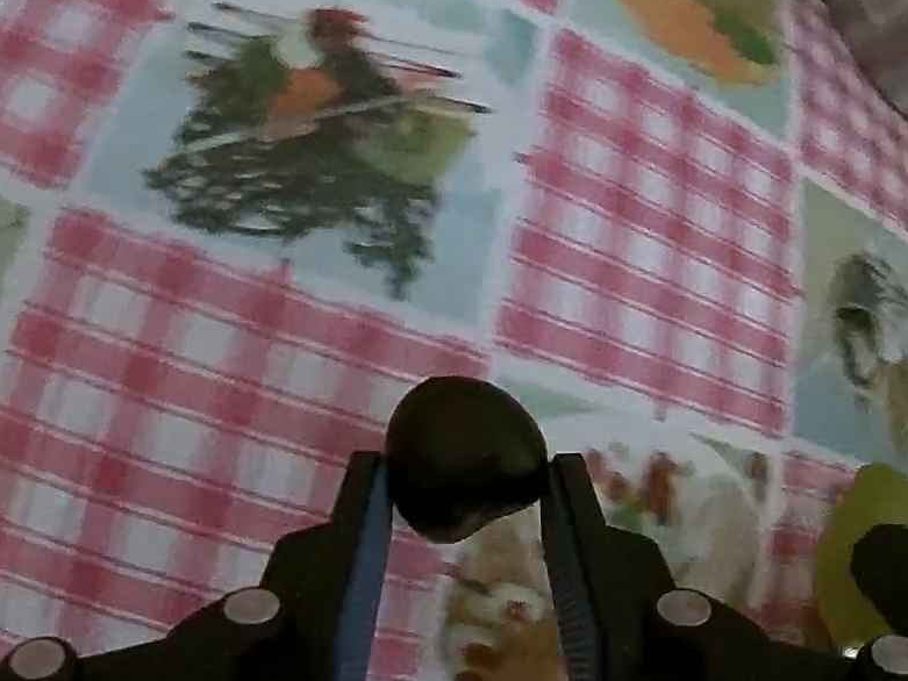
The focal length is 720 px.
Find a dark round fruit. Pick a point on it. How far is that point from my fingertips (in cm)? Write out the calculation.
Where the fingertips would meet: at (456, 469), depth ≈ 13.1 cm
Dark round fruit: at (465, 475), depth ≈ 11.2 cm
Ahead = object depth - fingertip depth = 11.2 - 13.1 = -1.9 cm
Right of the fingertips ≈ 0.1 cm
Down from the fingertips ≈ -0.4 cm
Distance = sqrt(ahead^2 + right^2 + down^2) = sqrt((-1.9)^2 + 0.1^2 + (-0.4)^2) = 1.9 cm
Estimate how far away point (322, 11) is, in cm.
20.6
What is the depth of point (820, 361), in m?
0.256
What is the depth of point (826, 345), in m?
0.260
